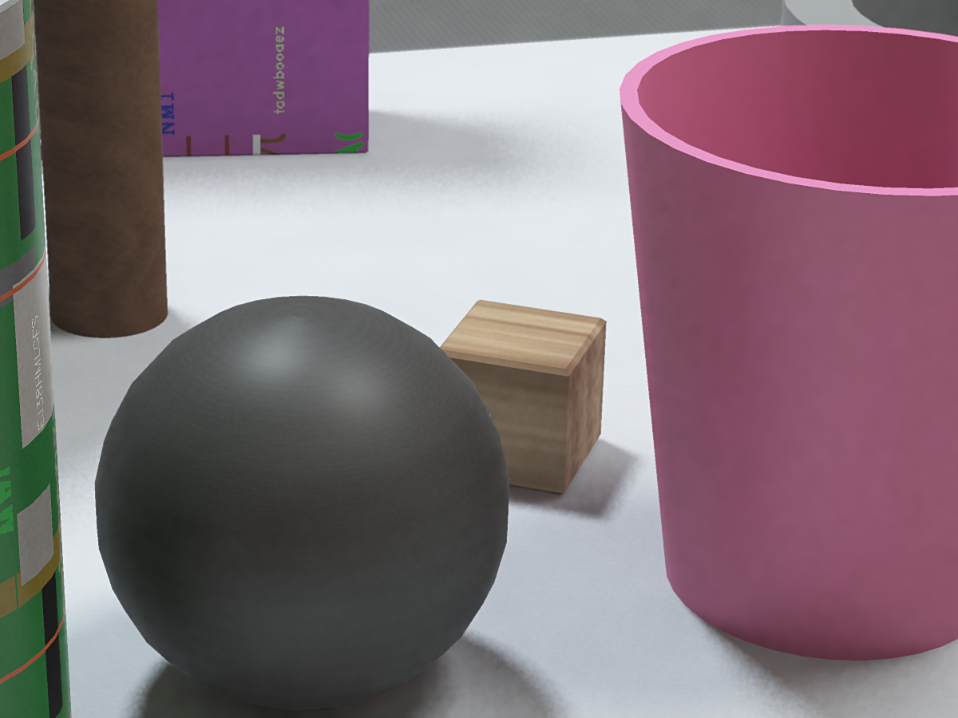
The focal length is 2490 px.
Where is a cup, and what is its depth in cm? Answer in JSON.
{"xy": [803, 330], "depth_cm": 39.2}
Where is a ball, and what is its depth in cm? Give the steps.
Pixel: (302, 502)
Edges: (155, 649), (448, 357)
Apparent size = √((448 - 155)² + (649 - 357)²) = 414 px
Real size ≈ 6.5 cm
Distance = focal length × real size / apparent size = 2490 × 6.5 / 414 = 39.1 cm
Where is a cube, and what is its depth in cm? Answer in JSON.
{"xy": [536, 385], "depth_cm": 46.8}
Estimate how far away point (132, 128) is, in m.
0.519
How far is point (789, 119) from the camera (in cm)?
45.3
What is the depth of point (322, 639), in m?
0.376
